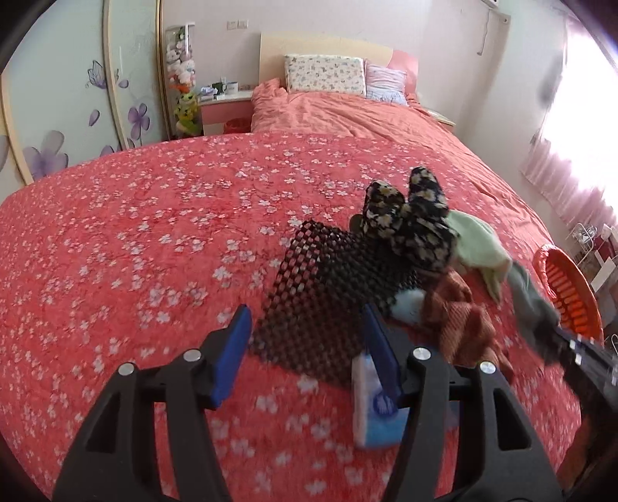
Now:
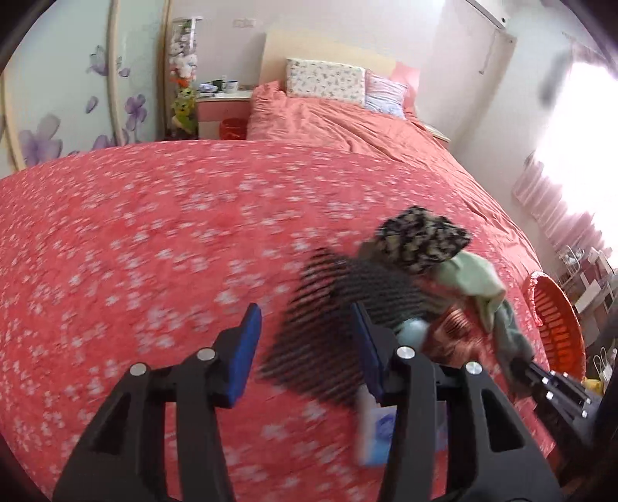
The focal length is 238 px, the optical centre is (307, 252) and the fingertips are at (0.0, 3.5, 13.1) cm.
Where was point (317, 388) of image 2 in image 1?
[310, 361]
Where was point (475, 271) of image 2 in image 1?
[476, 239]
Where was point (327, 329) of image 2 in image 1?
[320, 299]
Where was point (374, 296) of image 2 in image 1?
[366, 266]
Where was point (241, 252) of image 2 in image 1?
[237, 232]
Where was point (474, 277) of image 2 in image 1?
[475, 245]
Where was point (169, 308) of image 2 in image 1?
[168, 286]
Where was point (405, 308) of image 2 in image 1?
[399, 278]
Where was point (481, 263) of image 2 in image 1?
[481, 230]
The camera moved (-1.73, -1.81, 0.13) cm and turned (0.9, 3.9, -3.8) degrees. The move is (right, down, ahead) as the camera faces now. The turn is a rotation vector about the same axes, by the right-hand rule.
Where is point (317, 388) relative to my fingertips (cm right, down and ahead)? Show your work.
Same point in image 1: (310, 361)
Lens distortion: significant, but it mostly cancels in the depth
Corrected for the turn = (310, 361) rotated by (-0.9, -3.9, 3.8) degrees = (286, 365)
Disparity in x = 286 - 317 = -31 px
Pixels from centre = 286 - 307 = -21 px
Depth = (focal length · move right - pixels from centre · move ahead) / disparity = (238 · (-1.73) - (-21) · 0.13) / (-31) = (-411.74 - (-2.73)) / (-31) = -409.01 / (-31) = 13.2 cm
Right of the camera ≈ 0.6 cm
Down from the camera ≈ 8.6 cm
From the fingertips = (right, down, depth) - fingertips = (0.6, 8.6, 13.2) - (0.0, 3.5, 13.1) = (0.6, 5.1, 0.1) cm
Between the fingers? no
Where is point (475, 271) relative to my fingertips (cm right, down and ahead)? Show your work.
Same point in image 1: (476, 239)
Lens distortion: too large to triangulate
Depth ≈ 18.8 cm
Right of the camera ≈ 16.3 cm
Down from the camera ≈ 1.9 cm
From the fingertips = (right, down, depth) - fingertips = (16.3, 1.9, 18.8) - (0.0, 3.5, 13.1) = (16.3, -1.6, 5.7) cm
Between the fingers? no
